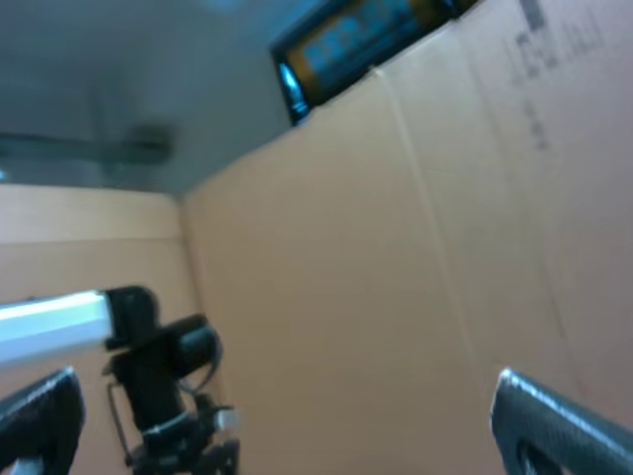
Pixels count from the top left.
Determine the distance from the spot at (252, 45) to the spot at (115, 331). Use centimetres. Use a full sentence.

The distance from the spot at (252, 45) to the spot at (115, 331) is 148.6 centimetres.

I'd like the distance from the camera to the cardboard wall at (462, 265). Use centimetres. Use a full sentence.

The range from the camera to the cardboard wall at (462, 265) is 68.1 centimetres.

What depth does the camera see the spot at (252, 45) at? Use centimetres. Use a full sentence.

The range from the camera to the spot at (252, 45) is 165.8 centimetres.

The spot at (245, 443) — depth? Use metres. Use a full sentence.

The spot at (245, 443) sits 1.012 metres from the camera.

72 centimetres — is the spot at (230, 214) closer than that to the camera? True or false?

False.

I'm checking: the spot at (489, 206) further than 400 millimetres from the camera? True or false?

True.

